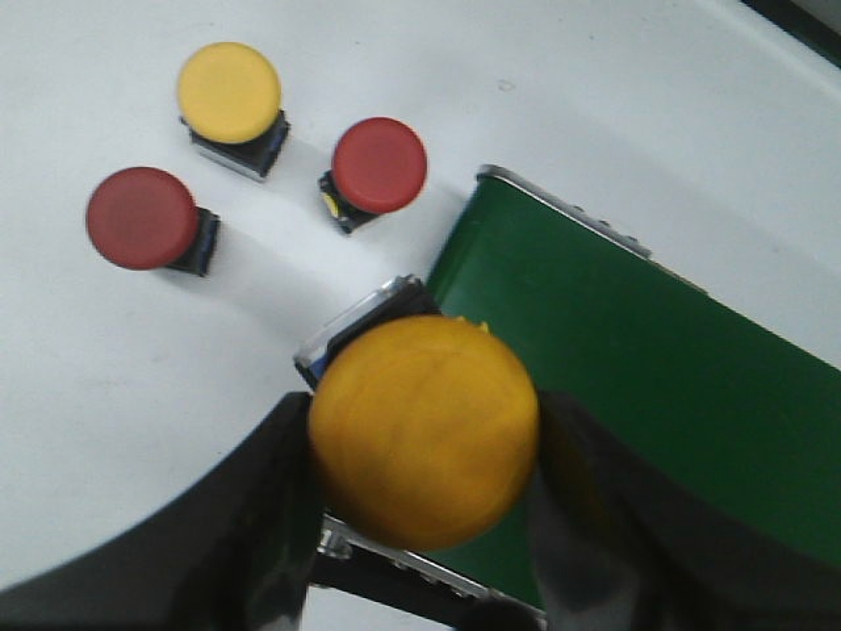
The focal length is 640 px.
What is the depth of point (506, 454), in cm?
10.6
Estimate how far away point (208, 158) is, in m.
0.312
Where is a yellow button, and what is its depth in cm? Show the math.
Pixel: (229, 84)
Edge pixels: (178, 92), (280, 92)
Span in pixels = 280 - 178 = 102 px
Actual span ~ 3.7 cm
Depth = focal length * actual span / span in pixels = 640 * 3.7 / 102 = 23.2 cm
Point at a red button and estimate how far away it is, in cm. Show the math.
Pixel: (141, 210)
Edge pixels: (142, 167), (142, 268)
Span in pixels = 268 - 167 = 101 px
Actual span ~ 3.7 cm
Depth = focal length * actual span / span in pixels = 640 * 3.7 / 101 = 23.4 cm
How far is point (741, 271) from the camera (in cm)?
36.3
